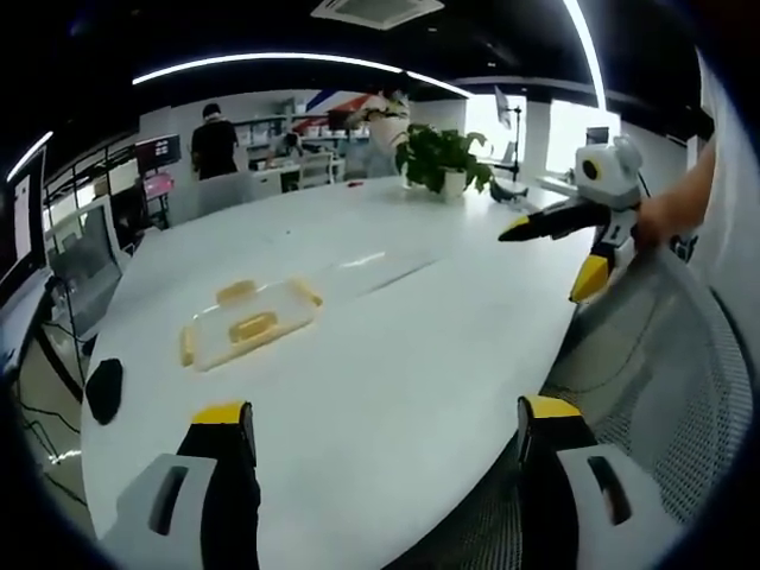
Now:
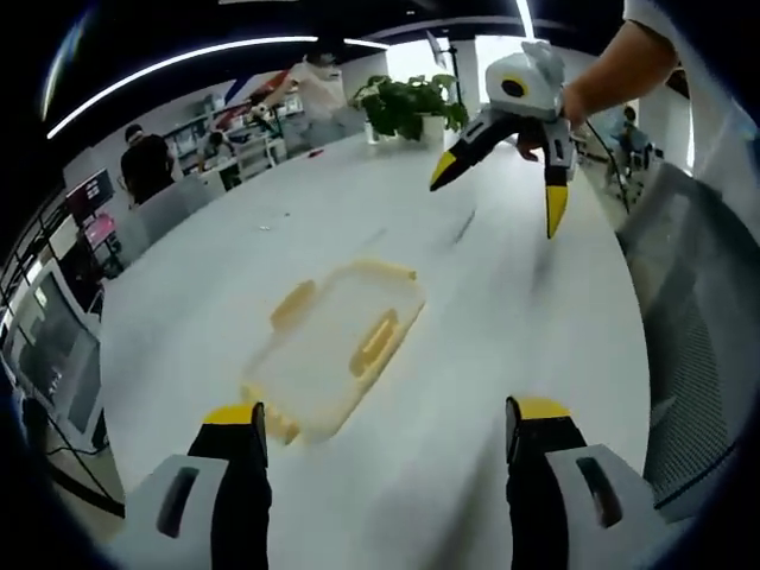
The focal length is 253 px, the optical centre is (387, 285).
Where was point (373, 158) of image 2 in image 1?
[391, 201]
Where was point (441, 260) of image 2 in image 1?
[352, 297]
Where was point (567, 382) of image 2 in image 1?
[364, 425]
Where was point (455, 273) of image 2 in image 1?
[353, 309]
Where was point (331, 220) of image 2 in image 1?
[311, 245]
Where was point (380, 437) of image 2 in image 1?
[224, 383]
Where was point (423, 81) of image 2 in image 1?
[455, 136]
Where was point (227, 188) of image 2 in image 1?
[283, 190]
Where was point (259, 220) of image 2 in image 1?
[269, 230]
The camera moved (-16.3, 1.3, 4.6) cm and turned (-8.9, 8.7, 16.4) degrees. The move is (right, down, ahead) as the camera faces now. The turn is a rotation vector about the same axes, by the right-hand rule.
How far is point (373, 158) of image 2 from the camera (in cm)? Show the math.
In image 1: (391, 201)
Lens distortion: too large to triangulate
Depth by eye ≈ 72.0 cm
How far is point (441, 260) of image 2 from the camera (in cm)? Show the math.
In image 1: (352, 297)
Lens distortion: small
With the camera's turn undone = (352, 297) rotated by (8.9, -8.7, -16.4) degrees = (311, 273)
Disparity in x = 311 - 441 = -130 px
Pixels from centre = 311 - 387 = -76 px
Depth = (focal length × move right - pixels from centre × move ahead) / disparity = (253 × (-16.3) - (-76) × 4.6) / (-130) = (-4123.9 - (-349.6)) / (-130) = -3774.3 / (-130) = 29.0 cm
